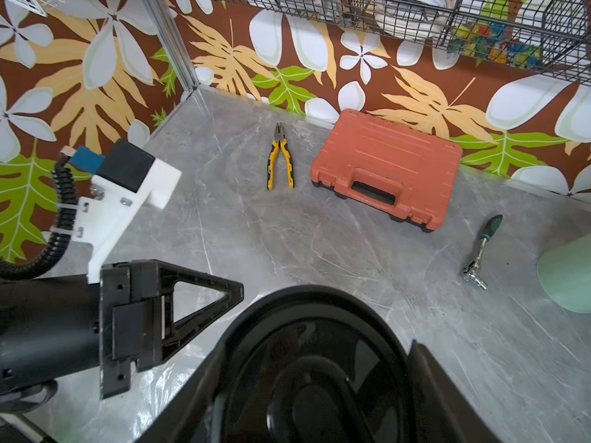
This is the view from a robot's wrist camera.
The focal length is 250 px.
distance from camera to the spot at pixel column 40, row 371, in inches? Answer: roughly 5.5 in
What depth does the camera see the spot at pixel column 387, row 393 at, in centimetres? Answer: roughly 8.2 cm
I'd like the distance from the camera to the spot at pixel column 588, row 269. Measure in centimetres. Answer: roughly 35.0 cm
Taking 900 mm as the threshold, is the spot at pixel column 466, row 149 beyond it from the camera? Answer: no
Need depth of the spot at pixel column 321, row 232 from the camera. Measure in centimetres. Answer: roughly 50.2 cm
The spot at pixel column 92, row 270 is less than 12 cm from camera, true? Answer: no
